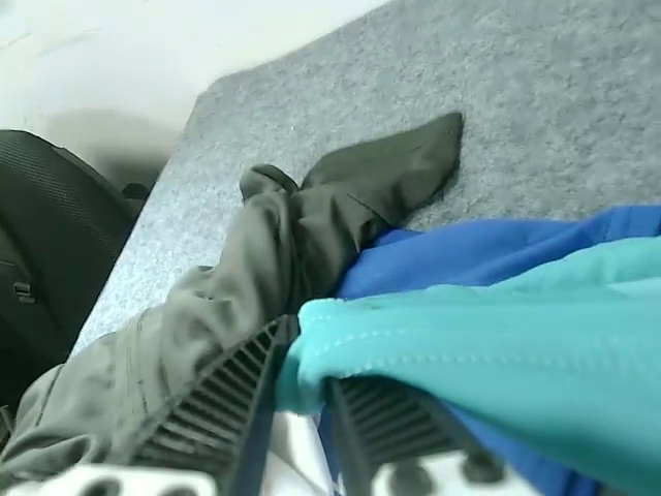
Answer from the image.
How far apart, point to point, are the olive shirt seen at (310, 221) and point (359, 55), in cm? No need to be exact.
21 centimeters
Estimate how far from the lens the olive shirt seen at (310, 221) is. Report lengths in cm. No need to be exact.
26 centimeters
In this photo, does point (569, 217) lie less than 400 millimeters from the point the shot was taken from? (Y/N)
Y
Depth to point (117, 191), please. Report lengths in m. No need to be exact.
0.58 meters
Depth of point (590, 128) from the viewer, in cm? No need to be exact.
23 centimeters
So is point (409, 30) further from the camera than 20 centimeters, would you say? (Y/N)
Y
